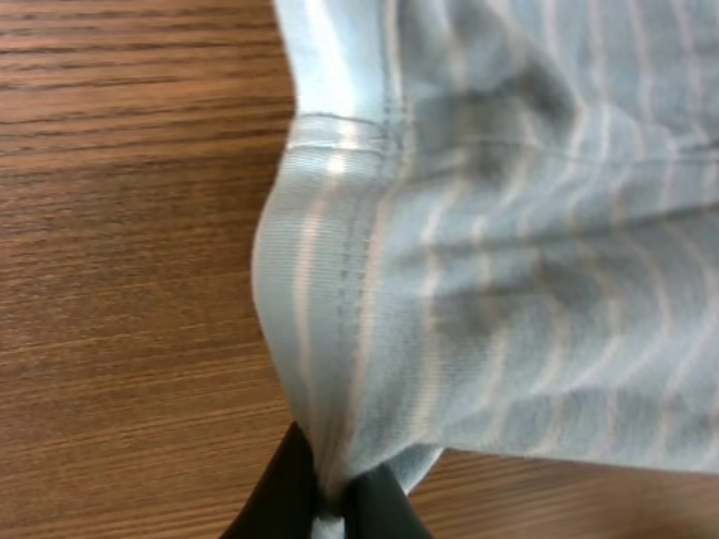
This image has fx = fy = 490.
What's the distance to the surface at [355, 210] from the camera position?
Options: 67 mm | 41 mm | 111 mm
111 mm
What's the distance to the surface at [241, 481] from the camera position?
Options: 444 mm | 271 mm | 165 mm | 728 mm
165 mm
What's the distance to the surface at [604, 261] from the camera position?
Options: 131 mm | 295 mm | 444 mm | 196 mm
131 mm
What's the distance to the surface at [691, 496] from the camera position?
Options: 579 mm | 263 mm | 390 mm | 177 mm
263 mm
